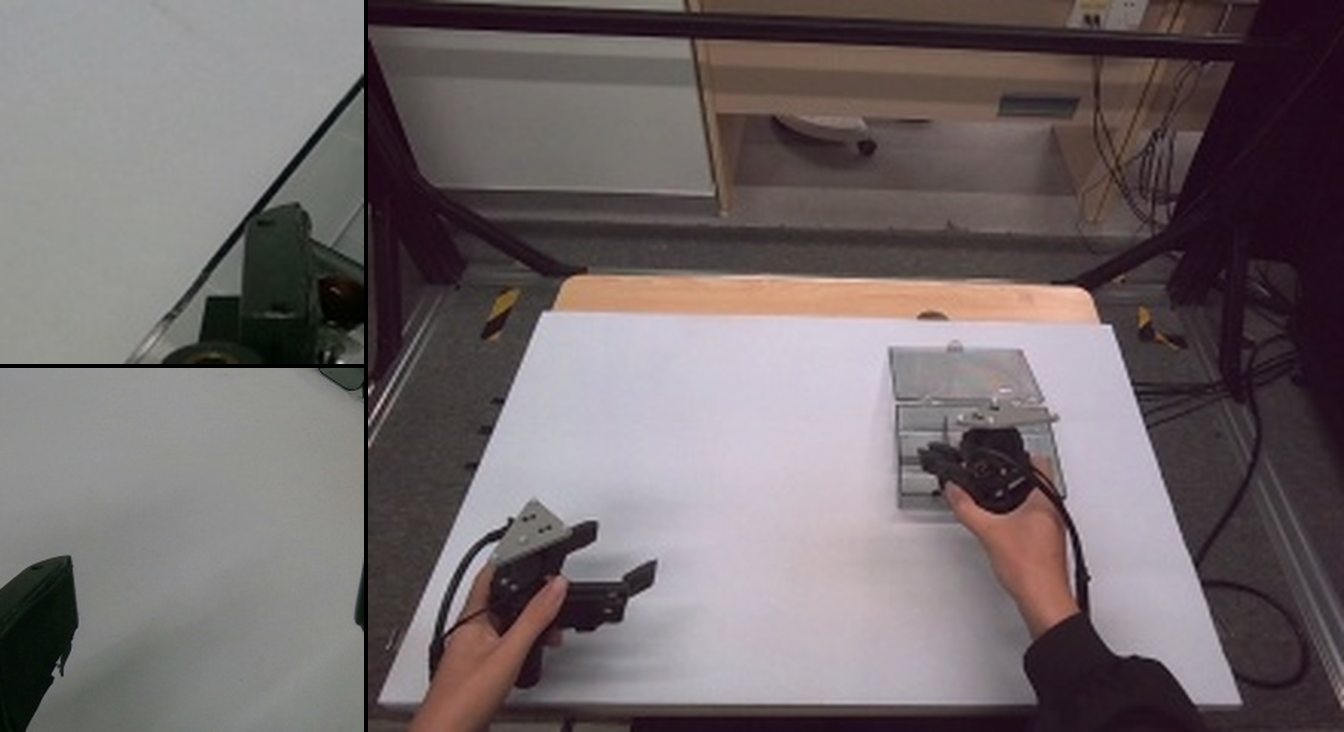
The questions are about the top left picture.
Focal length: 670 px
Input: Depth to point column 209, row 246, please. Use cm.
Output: The depth is 18.6 cm.
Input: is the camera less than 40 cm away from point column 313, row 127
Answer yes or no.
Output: yes
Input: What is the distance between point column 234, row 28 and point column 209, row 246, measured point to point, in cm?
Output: Close to 9.1 cm.
